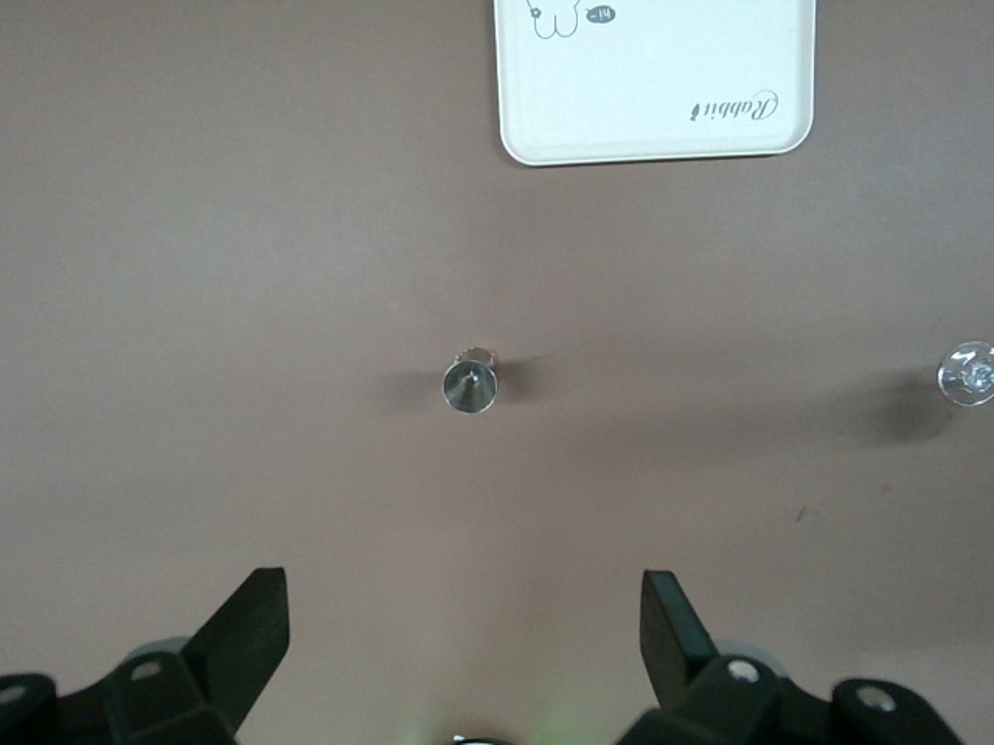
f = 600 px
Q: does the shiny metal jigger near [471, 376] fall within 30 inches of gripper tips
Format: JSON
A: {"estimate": true}
